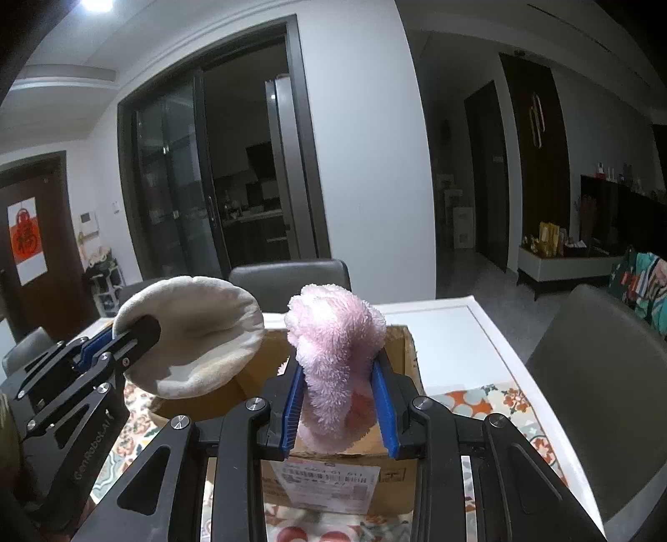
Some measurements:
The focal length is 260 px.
Q1. Compare pixel [344, 321] with pixel [307, 186]: which one is closer to the camera?
A1. pixel [344, 321]

Q2. Is it more than 260 millimetres from the camera to the fluffy pink towel roll at [334, 334]?
A2. nope

Q3. which is nearer, pixel [318, 297] or pixel [509, 395]
A3. pixel [318, 297]

Q4. Can you tell how far pixel [460, 337] is from the camera? A rough figure will do.
A4. approximately 445 millimetres

